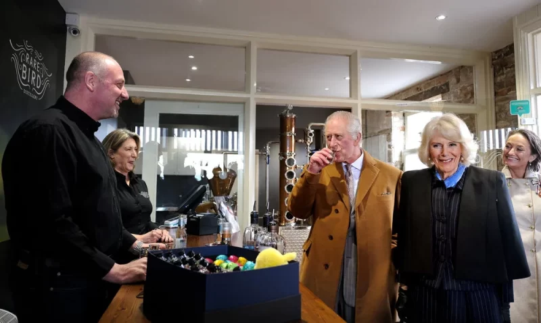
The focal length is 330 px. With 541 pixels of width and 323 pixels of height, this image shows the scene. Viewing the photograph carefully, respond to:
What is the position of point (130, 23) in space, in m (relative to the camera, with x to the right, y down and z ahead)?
(-1.48, -1.46, 3.46)

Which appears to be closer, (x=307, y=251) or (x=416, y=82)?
(x=307, y=251)

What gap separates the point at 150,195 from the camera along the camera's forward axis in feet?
12.0

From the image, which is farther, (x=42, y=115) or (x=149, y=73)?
(x=149, y=73)

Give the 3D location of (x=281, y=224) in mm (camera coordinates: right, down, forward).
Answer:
(115, 653, 3379)

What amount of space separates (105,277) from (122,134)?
1499 mm

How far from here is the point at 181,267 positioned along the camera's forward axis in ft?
2.47

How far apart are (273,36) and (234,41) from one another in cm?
45

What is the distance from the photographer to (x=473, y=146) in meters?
1.58

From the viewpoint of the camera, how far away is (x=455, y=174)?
1551mm

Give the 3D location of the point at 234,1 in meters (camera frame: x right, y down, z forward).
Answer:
(-0.34, -1.48, 3.03)

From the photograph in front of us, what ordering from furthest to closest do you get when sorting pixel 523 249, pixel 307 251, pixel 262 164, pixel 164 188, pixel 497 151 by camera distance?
pixel 262 164 → pixel 164 188 → pixel 497 151 → pixel 307 251 → pixel 523 249

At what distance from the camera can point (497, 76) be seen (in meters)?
4.07

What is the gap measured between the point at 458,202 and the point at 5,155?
1813 millimetres

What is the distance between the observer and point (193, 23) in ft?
11.5

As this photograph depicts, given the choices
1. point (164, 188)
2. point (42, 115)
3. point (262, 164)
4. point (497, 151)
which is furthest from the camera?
point (262, 164)

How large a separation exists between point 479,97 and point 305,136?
2.35 m

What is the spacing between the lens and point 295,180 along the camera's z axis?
11.2 feet

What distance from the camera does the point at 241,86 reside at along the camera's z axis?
3.94 meters

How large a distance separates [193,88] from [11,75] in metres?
1.73

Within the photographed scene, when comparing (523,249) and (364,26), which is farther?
(364,26)

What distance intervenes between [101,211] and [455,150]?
1541 millimetres

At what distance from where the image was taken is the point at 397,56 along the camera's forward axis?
13.4ft
